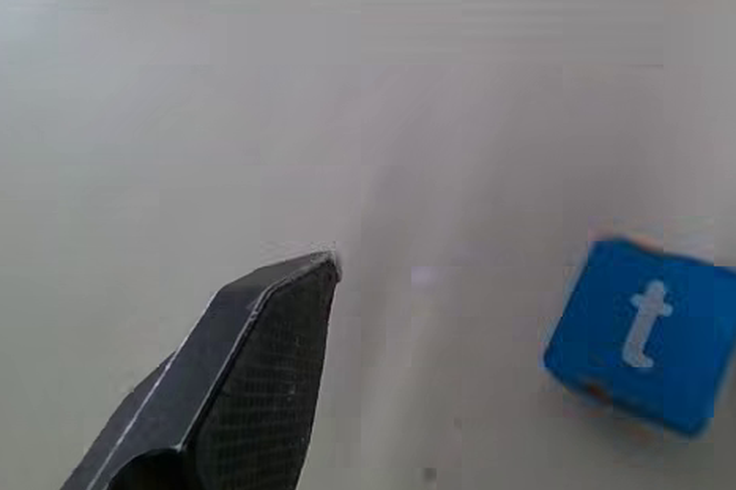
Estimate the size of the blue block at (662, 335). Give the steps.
Physical size: about 2.9 cm
Opposite edges: (567, 303), (728, 358)
Size in the image = sqrt((728 - 567)^2 + (358 - 303)^2) = 170 px
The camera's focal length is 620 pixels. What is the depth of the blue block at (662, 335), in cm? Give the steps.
Distance = focal length * physical size / size in the image = 620 * 2.9 / 170 = 10.6 cm
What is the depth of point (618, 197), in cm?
13.8
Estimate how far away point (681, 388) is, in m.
0.104
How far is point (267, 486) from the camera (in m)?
0.070
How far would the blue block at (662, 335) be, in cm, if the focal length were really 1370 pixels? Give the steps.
Distance = focal length * physical size / size in the image = 1370 * 2.9 / 170 = 23.4 cm
